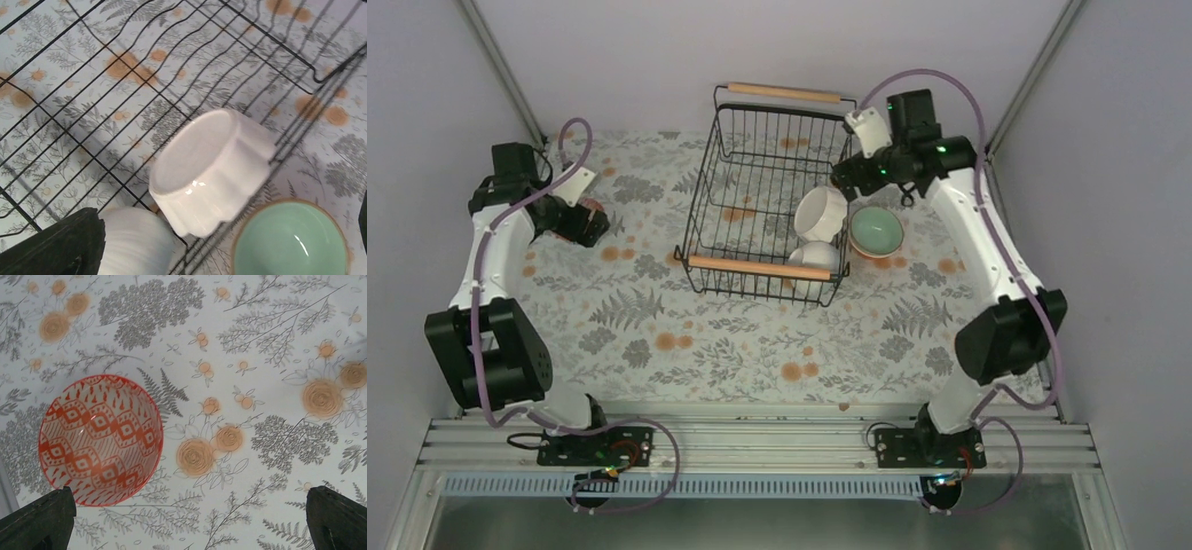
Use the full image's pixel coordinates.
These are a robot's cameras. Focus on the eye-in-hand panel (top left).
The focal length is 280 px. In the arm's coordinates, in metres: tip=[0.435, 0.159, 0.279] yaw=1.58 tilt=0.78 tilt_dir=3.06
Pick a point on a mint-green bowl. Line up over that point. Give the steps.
Mint-green bowl: pixel (291, 240)
Going straight down, the gripper lands at: (217, 220)
Offset right in the picture: about 0.087 m
Offset up in the picture: about -0.023 m
Picture right, in the arm's axes = (cos(yaw), sin(yaw)) = (cos(1.58), sin(1.58)) = (-0.009, 1.000)
Picture up, in the arm's axes = (-sin(yaw), cos(yaw)) = (-1.000, -0.009)
Move = offset right * picture right + offset up * picture up = 0.087 * (-0.009, 1.000) + (-0.023) * (-1.000, -0.009) = (0.022, 0.087) m
Goal = tip + move = (0.435, 0.159) + (0.022, 0.087) = (0.457, 0.246) m
Distance to move = sqrt(0.022^2 + 0.087^2) = 0.090 m
Lined up to begin with (within 0.02 m)? 0.090 >= 0.02, so no
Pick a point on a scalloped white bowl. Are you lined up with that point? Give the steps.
Scalloped white bowl: pixel (211, 169)
Going straight down, the gripper lands at: (217, 220)
Offset right in the picture: about -0.006 m
Offset up in the picture: about 0.039 m
Picture right, in the arm's axes = (cos(yaw), sin(yaw)) = (cos(1.58), sin(1.58)) = (-0.009, 1.000)
Picture up, in the arm's axes = (-sin(yaw), cos(yaw)) = (-1.000, -0.009)
Move = offset right * picture right + offset up * picture up = -0.006 * (-0.009, 1.000) + 0.039 * (-1.000, -0.009) = (-0.039, -0.006) m
Goal = tip + move = (0.435, 0.159) + (-0.039, -0.006) = (0.396, 0.153) m
Distance to move = sqrt((-0.039)^2 + (-0.006)^2) = 0.039 m
Lined up (within 0.02 m)? 0.039 >= 0.02, so no
